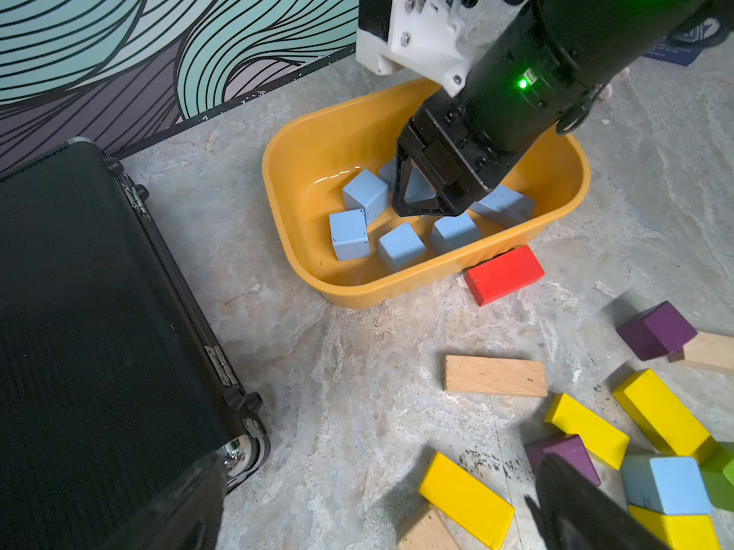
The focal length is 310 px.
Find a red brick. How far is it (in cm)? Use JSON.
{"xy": [505, 275], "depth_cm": 26.9}
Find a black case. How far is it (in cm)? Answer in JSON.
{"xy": [58, 340], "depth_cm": 20.5}
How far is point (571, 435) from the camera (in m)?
0.212
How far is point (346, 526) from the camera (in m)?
0.220
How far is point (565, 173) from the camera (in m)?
0.262
